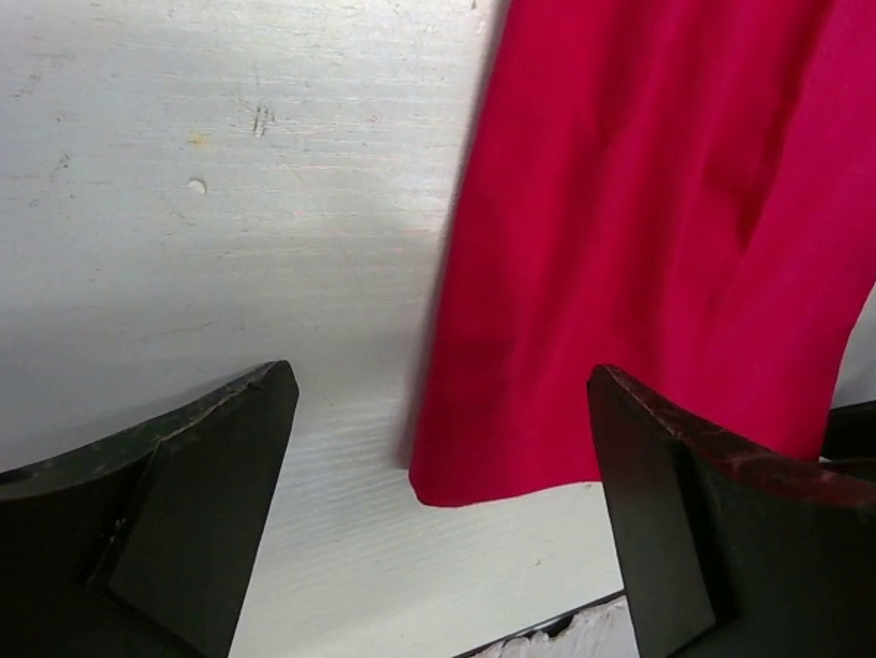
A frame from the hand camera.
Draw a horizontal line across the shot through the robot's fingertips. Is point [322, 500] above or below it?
below
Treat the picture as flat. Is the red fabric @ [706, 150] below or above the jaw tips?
above
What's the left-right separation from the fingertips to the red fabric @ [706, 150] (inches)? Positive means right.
3.2
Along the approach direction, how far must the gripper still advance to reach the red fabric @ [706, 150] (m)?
0.070
